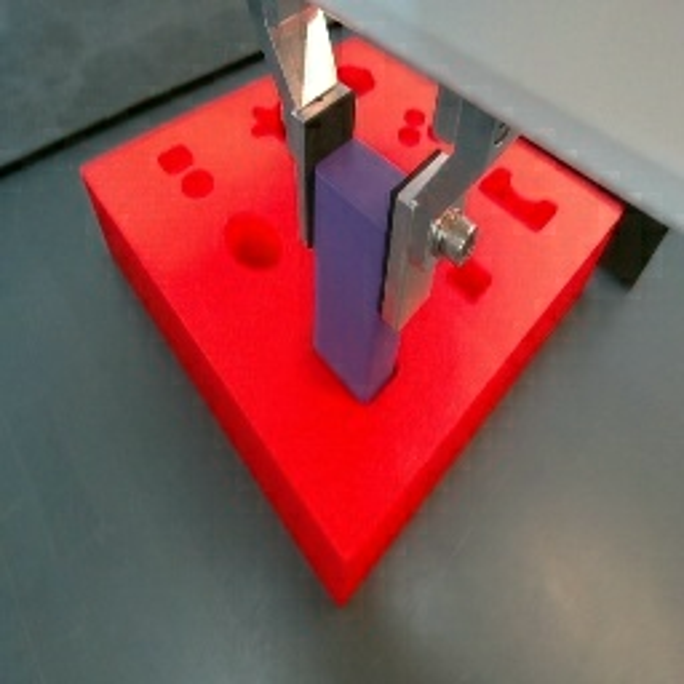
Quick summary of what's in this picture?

A gripper is holding an upright rectangular peg at a hole in a red board with variously shaped cutouts, on a grey surface.

Give me the range from the camera to the flat red block at column 241, row 335.

189 mm

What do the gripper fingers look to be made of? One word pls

Metal

Along the viewing direction, how far away is the point at column 562, row 471?

214 mm

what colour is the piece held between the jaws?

Bluish purple

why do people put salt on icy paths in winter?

Salt lowers the freezing point of water, so the ice melts and the path is less slippery.

